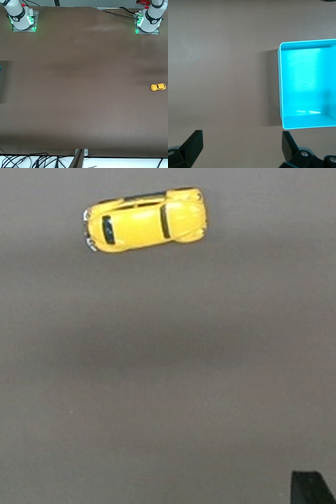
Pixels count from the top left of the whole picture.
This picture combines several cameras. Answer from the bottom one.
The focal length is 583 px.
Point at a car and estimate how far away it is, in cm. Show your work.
Location: (144, 221)
Edges: (86, 230), (205, 212)
Span in the image = sqrt((205 - 86)^2 + (230 - 212)^2) = 120 px
Actual span: about 10.7 cm
Depth = focal length * actual span / span in the image = 583 * 10.7 / 120 = 52.0 cm
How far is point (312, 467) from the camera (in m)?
0.595
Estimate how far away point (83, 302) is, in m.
0.553
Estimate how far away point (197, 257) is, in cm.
54.3
